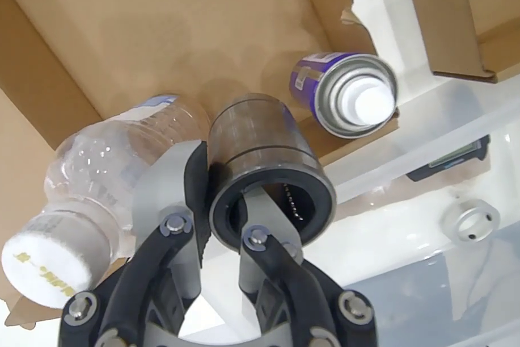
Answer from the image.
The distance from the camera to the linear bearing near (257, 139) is 120 millimeters.
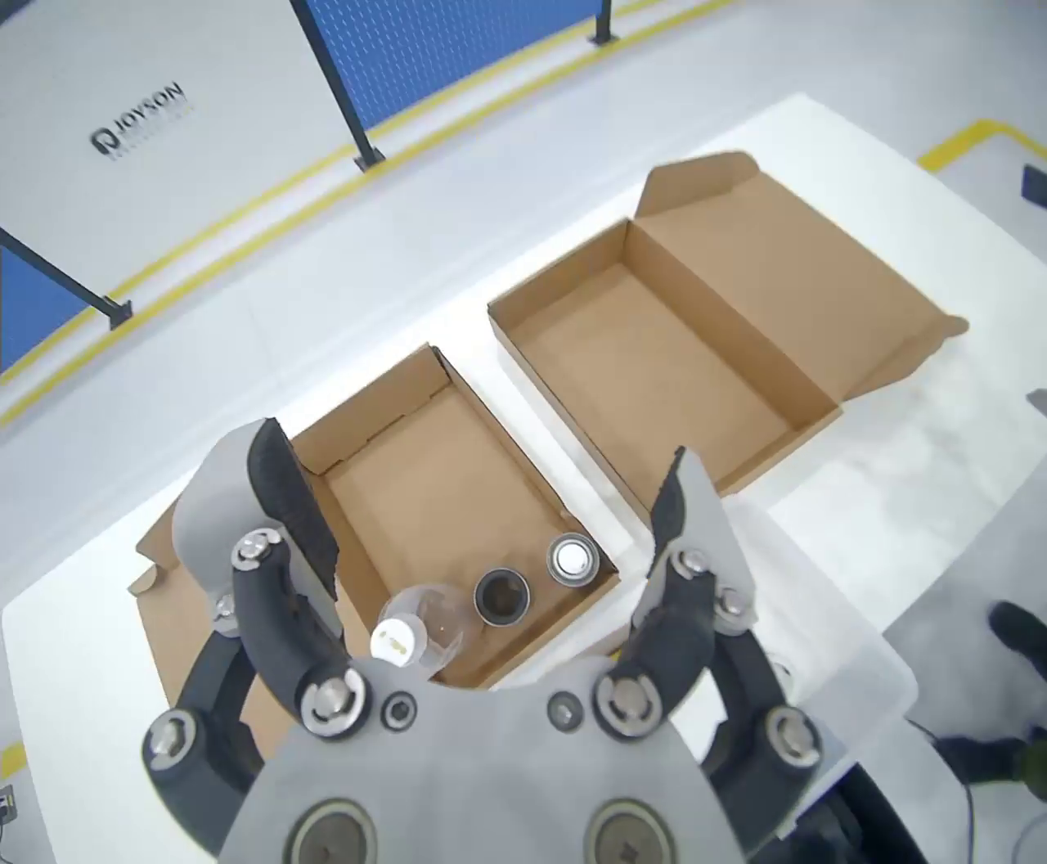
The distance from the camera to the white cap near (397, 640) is 242 millimeters.
